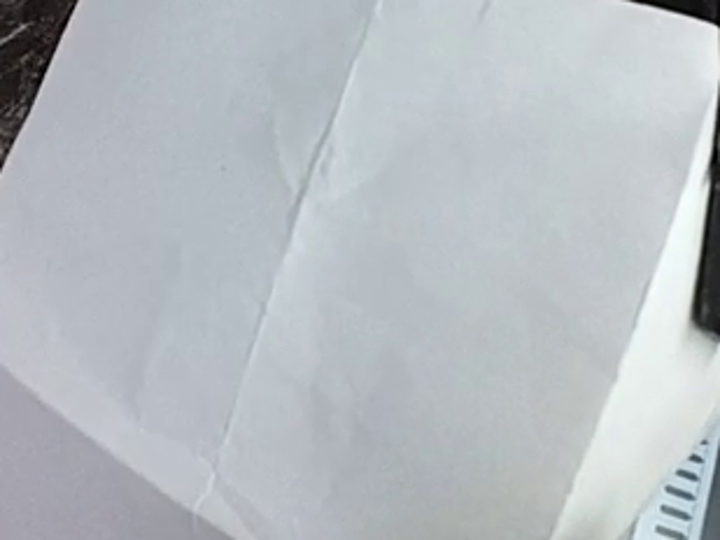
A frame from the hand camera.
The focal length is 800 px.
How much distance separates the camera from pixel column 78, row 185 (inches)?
5.5 in

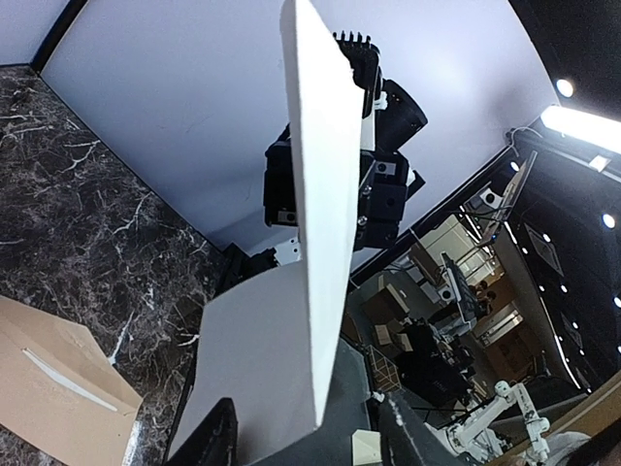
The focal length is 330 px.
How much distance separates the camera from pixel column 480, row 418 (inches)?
29.1 in

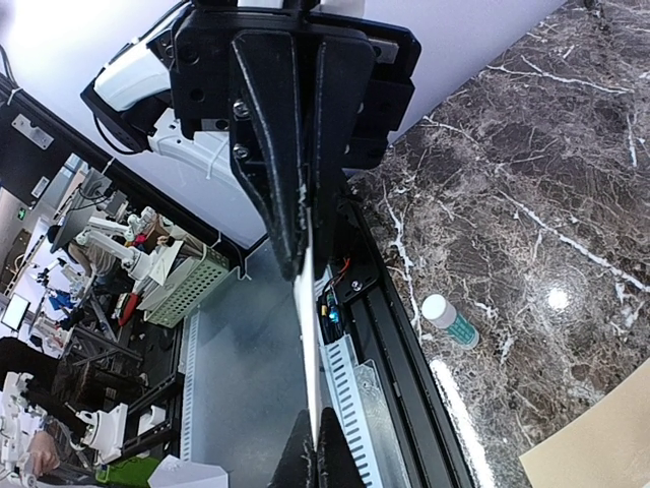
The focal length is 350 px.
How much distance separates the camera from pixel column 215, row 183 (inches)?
26.3 in

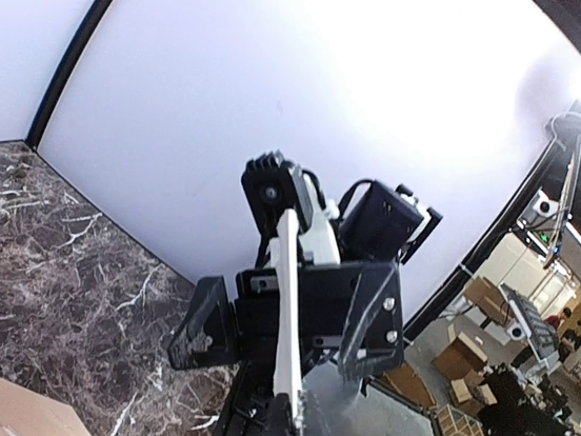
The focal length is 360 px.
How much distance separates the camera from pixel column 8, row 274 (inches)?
16.2 in

